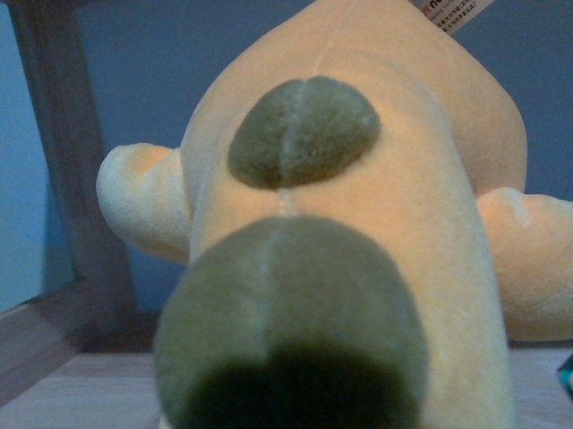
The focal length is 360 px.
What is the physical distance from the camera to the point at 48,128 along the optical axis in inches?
14.82

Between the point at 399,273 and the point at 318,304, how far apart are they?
1.7 cm

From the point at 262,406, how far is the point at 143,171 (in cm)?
9.9

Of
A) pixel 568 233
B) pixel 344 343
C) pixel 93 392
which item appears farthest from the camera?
pixel 93 392

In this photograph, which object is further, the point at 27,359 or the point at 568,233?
the point at 27,359

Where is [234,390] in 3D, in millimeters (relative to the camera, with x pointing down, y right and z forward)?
(27, -8, 56)

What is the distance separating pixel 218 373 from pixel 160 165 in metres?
0.085

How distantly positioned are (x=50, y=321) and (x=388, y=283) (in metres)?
0.399

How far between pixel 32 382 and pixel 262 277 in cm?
38.9

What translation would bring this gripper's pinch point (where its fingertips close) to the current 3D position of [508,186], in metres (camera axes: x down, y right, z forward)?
(-0.032, 0.060, 0.008)

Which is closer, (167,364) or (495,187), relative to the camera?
(167,364)

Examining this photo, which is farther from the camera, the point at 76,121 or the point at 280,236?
the point at 76,121

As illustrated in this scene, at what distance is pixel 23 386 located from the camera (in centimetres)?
32.7

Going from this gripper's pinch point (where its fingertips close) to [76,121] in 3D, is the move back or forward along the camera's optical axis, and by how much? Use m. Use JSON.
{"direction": "forward", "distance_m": 0.286}

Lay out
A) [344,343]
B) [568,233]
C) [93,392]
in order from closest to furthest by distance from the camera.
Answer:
[344,343] → [568,233] → [93,392]

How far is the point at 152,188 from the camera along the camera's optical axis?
0.396ft

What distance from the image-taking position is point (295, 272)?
6.0 cm

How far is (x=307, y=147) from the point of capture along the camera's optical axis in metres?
0.066

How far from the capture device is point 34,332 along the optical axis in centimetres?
34.0

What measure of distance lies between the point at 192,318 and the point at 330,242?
0.092 ft

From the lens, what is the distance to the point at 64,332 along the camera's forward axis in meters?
0.366

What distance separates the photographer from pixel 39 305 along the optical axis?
0.346m

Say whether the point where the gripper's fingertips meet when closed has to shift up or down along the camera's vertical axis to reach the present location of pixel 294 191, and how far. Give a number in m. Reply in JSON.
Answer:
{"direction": "up", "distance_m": 0.028}

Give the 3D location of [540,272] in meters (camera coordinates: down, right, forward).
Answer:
(0.014, 0.066, 0.091)

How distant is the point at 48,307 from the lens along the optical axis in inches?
13.97

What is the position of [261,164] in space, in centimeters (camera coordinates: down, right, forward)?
(-1.0, -0.5, 6.9)

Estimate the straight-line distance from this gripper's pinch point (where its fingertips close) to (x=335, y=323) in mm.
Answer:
43
